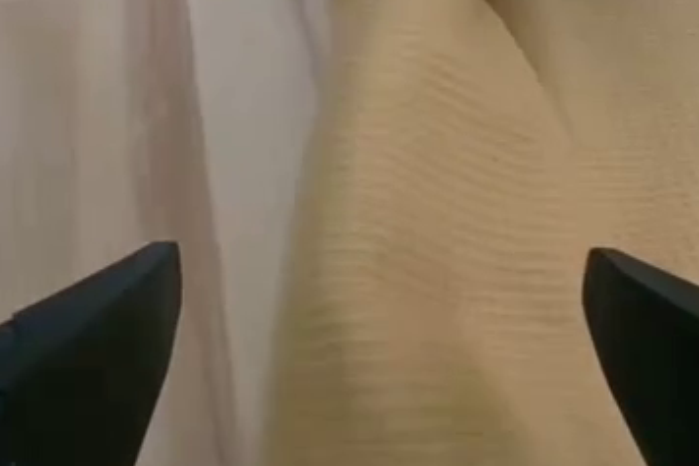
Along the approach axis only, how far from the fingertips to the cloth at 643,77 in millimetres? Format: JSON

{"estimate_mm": 106}

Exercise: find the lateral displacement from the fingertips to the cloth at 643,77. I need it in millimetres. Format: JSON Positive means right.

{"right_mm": 92}

